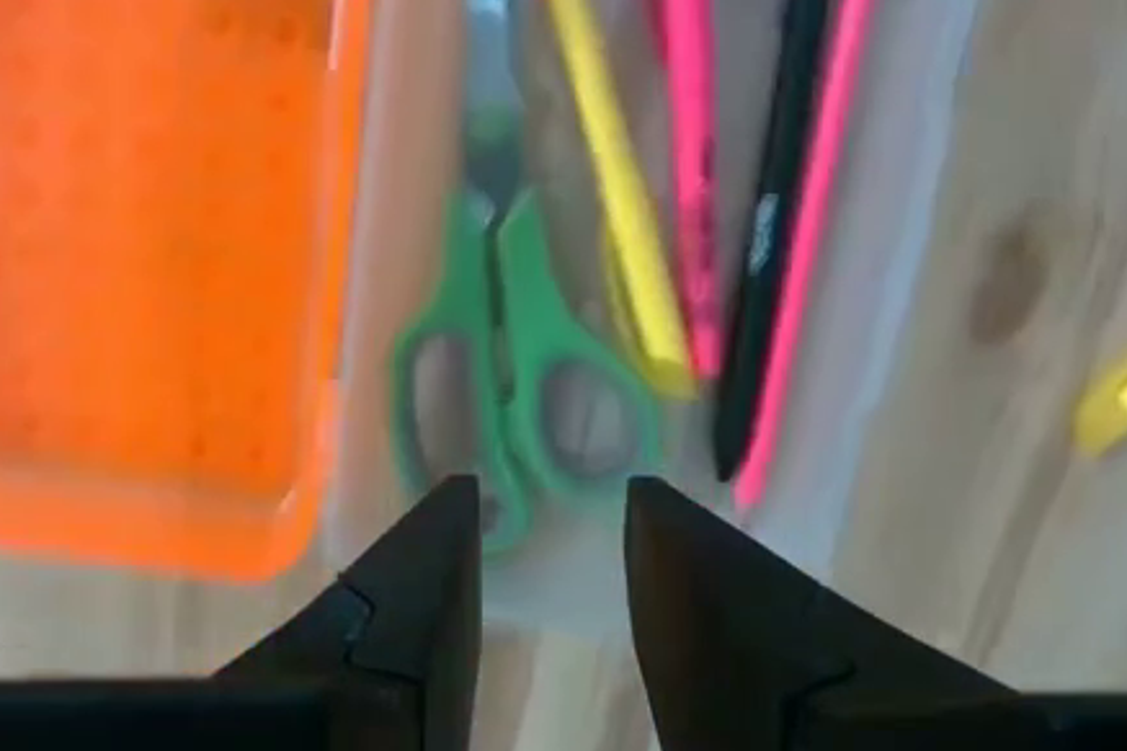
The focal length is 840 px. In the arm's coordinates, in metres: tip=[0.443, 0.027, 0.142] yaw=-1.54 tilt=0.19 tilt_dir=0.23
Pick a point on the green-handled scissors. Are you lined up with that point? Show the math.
Green-handled scissors: pixel (496, 313)
Spot straight below the gripper: (544, 376)
Gap right in the image ≈ -0.012 m
Gap up in the image ≈ 0.017 m
Image right, in the arm's axes = (cos(yaw), sin(yaw)) = (cos(-1.54), sin(-1.54)) = (0.031, -1.000)
Image up, in the arm's axes = (-sin(yaw), cos(yaw)) = (1.000, 0.031)
Move = gap right × image right + gap up × image up = -0.012 × (0.031, -1.000) + 0.017 × (1.000, 0.031) = (0.017, 0.013) m
New position = tip + move = (0.443, 0.027) + (0.017, 0.013) = (0.460, 0.040) m
Distance to move = √(0.017² + 0.013²) = 0.021 m
Lined up (within 0.02 m)? 0.021 ≥ 0.02, so no
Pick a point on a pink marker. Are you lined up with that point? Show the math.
Pink marker: pixel (823, 148)
Spot straight below the gripper: (544, 376)
Gap right in the image ≈ 0.074 m
Gap up in the image ≈ 0.061 m
Image right, in the arm's axes = (cos(yaw), sin(yaw)) = (cos(-1.54), sin(-1.54)) = (0.031, -1.000)
Image up, in the arm's axes = (-sin(yaw), cos(yaw)) = (1.000, 0.031)
Move = gap right × image right + gap up × image up = 0.074 × (0.031, -1.000) + 0.061 × (1.000, 0.031) = (0.063, -0.072) m
New position = tip + move = (0.443, 0.027) + (0.063, -0.072) = (0.506, -0.045) m
Distance to move = √(0.063² + (-0.072)²) = 0.096 m
Lined up (within 0.02 m)? 0.096 ≥ 0.02, so no
